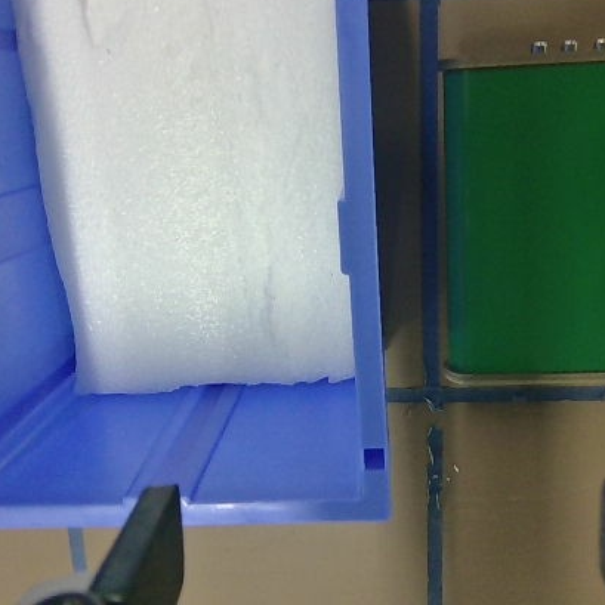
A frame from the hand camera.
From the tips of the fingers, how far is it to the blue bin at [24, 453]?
254 mm.
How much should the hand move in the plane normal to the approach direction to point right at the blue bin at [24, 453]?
Left 169 mm and down 65 mm.
